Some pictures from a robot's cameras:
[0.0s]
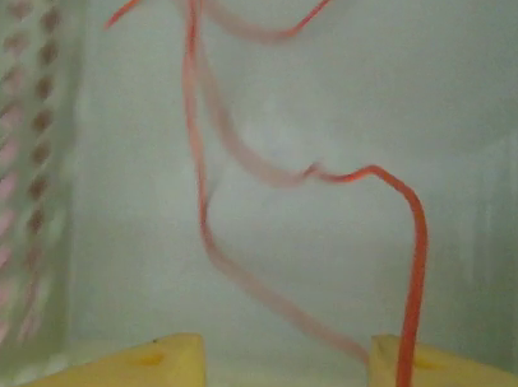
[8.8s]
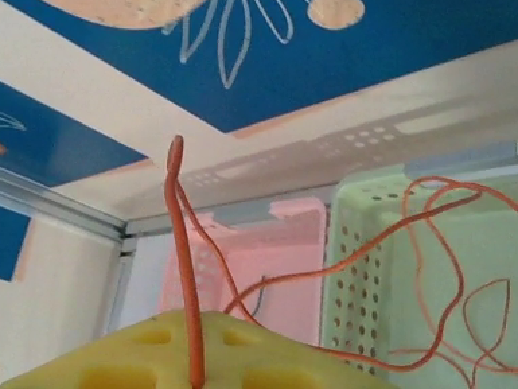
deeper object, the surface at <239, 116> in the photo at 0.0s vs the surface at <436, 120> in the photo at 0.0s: surface at <239, 116> in the photo at 0.0s
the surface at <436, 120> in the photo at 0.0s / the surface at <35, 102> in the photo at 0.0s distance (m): 0.17
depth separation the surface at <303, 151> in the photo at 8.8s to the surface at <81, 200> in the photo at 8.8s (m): 0.26
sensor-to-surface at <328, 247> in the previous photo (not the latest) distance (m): 0.19
